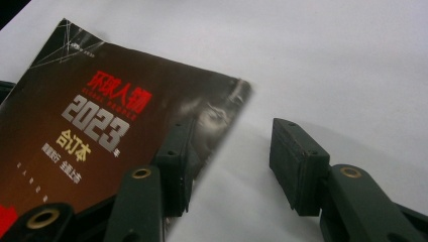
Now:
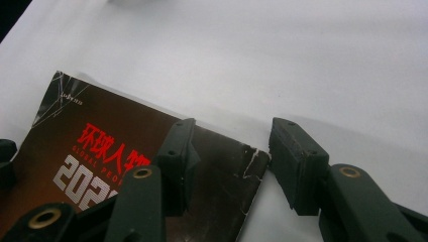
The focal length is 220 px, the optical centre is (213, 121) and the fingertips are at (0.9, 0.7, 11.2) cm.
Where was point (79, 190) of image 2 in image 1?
[85, 119]
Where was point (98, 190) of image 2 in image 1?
[103, 118]
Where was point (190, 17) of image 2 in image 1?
out of view
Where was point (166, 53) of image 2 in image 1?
[179, 23]
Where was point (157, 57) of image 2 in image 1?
[172, 25]
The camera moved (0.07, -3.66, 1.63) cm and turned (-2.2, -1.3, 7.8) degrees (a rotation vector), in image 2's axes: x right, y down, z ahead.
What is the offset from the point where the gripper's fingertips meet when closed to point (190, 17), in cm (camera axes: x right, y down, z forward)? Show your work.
In image 1: out of view, so can't triangulate
Depth by eye ≈ 17.6 cm
Right of the camera = (x − centre x) × depth / focal length = (190 − 213) × 17.6 / 220 = -1.8 cm
Down from the camera = (y − centre y) × depth / focal length = (17 − 121) × 17.6 / 220 = -8.3 cm
Offset = (right, down, depth) − fingertips = (-1.8, -8.3, 17.6) − (0.9, 0.7, 11.2) = (-2.7, -9.0, 6.4) cm
If I closed now, would that point be between the fingertips? no
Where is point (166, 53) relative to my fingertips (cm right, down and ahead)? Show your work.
In image 1: (179, 23)
Lens distortion: small
With the camera's turn undone = (179, 23) rotated by (2.2, 1.3, -7.8) degrees = (170, 18)
Parallax in y = 18 − 53 = -35 px
Pixels from centre = 18 − 121 = -103 px
Depth = (focal length × move down − pixels from centre × move ahead) / parallax = (220 × (-3.66) − (-103) × 1.63) / (-35) = (-805.2 − (-167.89)) / (-35) = -637.31 / (-35) = 18.2 cm
Right of the camera = (x − centre x) × depth / focal length = (166 − 213) × 18.2 / 220 = -3.9 cm
Down from the camera = (y − centre y) × depth / focal length = (53 − 121) × 18.2 / 220 = -5.6 cm
Offset = (right, down, depth) − fingertips = (-3.9, -5.6, 18.2) − (0.9, 0.7, 11.2) = (-4.8, -6.3, 7.0) cm
If I closed now, would that point be between the fingertips? no
